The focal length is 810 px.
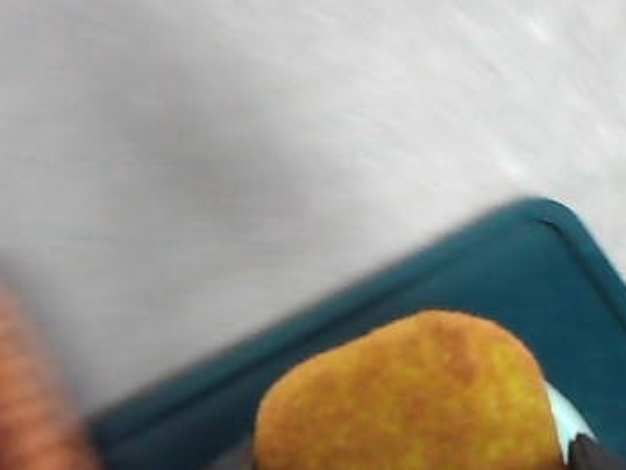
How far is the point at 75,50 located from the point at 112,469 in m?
0.215

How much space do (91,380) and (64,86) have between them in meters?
0.153

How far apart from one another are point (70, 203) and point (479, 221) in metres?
0.200

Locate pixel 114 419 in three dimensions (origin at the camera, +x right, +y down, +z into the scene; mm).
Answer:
(-85, 80, 363)

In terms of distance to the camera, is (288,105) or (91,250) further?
(288,105)

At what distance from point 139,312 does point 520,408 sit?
0.295 metres

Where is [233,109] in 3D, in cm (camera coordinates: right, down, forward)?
(-4.0, -6.5, 43.0)

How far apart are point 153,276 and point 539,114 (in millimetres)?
220

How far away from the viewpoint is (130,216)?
15.94 inches

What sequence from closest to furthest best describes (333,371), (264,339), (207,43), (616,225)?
(333,371) → (264,339) → (616,225) → (207,43)

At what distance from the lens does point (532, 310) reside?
390 millimetres

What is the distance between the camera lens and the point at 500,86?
441mm

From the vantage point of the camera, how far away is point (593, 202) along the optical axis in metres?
0.416

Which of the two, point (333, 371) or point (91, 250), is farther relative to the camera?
point (91, 250)

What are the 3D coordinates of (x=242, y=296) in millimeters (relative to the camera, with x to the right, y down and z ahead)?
(-33, 29, 391)

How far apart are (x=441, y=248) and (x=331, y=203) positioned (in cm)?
6.0

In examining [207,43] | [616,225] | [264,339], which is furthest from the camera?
[207,43]

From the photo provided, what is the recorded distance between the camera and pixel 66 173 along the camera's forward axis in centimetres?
41.2

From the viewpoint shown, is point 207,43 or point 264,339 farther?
point 207,43

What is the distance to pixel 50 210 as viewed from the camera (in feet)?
1.324

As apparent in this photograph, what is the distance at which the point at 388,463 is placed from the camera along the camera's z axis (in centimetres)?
10.8

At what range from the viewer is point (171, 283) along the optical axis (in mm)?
392

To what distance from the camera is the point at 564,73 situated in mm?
445
